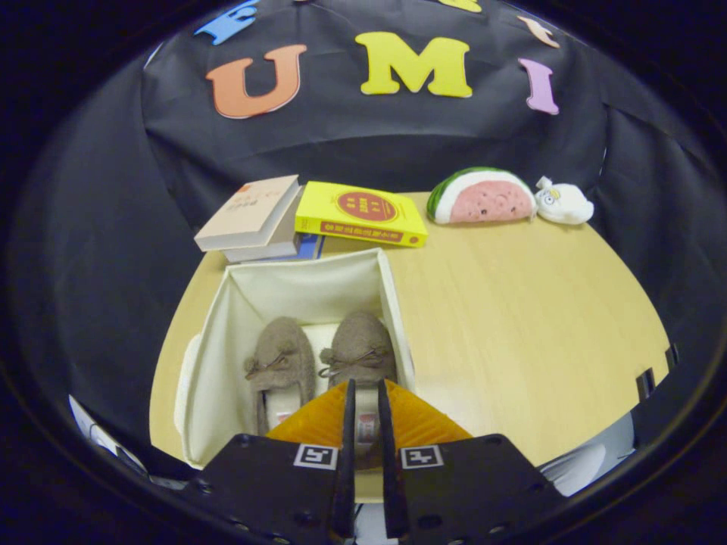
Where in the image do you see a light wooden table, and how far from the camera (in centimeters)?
(528, 318), 34.0 centimeters

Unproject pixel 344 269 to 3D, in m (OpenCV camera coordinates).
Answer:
(-0.021, -0.004, 0.265)

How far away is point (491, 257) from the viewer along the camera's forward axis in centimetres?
46.1

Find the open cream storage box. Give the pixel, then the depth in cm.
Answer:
(217,356), 20.0 cm

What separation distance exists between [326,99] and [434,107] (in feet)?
1.105

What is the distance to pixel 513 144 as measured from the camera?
2.098ft

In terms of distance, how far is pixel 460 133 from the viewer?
634mm

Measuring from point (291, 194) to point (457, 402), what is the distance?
0.592 metres

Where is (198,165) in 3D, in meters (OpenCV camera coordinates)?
(-0.605, -0.446, 0.644)

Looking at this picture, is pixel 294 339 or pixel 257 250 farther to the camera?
pixel 257 250

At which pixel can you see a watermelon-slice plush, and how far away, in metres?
[483,198], 0.487 metres

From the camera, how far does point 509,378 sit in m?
0.268

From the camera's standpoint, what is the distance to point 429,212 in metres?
0.553

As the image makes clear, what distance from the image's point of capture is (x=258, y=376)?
0.241 meters

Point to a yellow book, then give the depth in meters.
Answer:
(362, 213), 0.476 meters

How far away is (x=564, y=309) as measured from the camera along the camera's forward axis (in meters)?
0.339

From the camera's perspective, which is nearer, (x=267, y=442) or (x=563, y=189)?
(x=267, y=442)

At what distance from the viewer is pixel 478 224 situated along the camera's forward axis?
556mm

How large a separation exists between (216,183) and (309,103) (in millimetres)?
458

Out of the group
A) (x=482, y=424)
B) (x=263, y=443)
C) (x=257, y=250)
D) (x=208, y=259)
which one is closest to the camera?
(x=263, y=443)

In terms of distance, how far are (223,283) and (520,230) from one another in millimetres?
654

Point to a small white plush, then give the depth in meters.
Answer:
(564, 203), 0.478 meters
